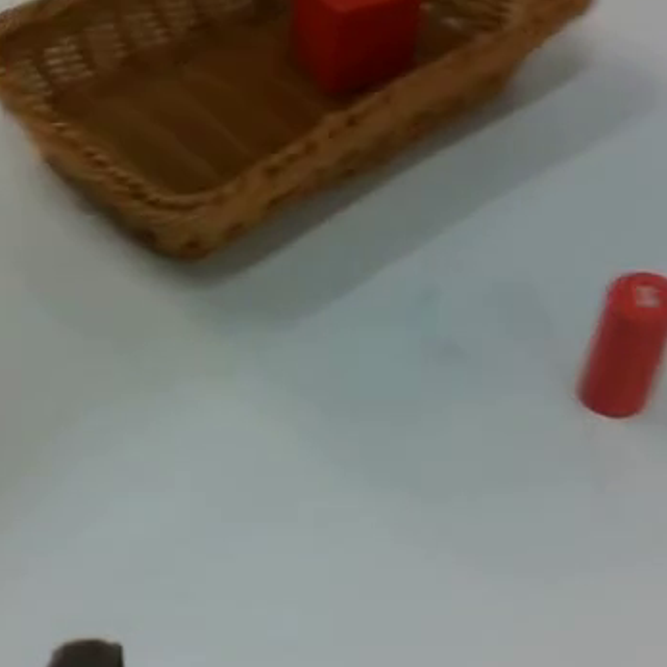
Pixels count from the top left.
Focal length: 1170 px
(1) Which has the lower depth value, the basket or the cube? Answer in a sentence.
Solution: Looking at the basket and the cube, the camera sits closer to the basket.
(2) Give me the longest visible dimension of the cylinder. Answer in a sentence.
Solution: The real-world length of the cylinder comes to approximately 66 mm.
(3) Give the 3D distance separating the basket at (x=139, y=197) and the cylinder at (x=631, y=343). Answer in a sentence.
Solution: The real-world distance between the basket and the cylinder is approximately 215 mm.
